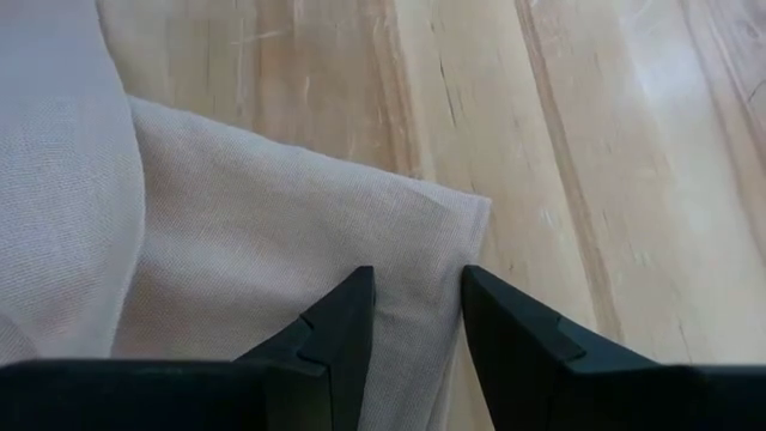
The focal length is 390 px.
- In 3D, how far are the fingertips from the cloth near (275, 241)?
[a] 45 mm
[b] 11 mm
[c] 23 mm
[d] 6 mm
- a
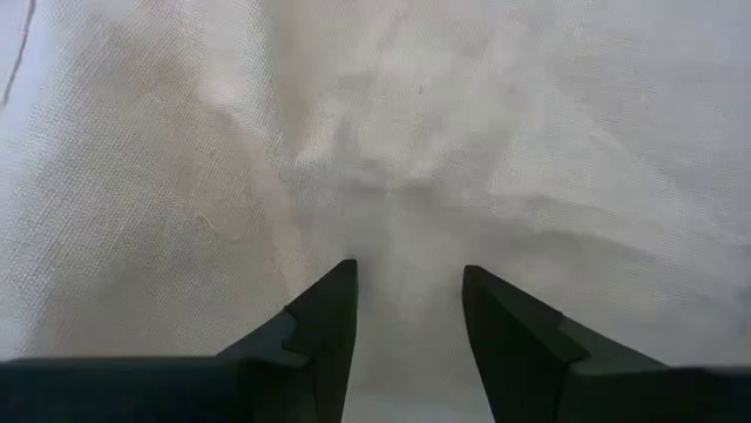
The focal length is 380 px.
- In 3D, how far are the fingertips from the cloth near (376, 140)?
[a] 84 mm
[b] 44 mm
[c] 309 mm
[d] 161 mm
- b
